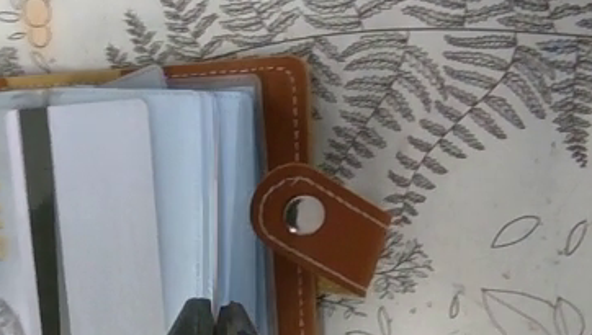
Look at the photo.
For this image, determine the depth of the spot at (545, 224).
0.175 m.
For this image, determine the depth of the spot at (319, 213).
0.167 m.
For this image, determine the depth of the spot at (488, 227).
0.179 m.
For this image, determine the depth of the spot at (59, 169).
0.199 m.
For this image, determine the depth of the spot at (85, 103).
0.192 m.
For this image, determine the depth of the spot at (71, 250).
0.202 m.
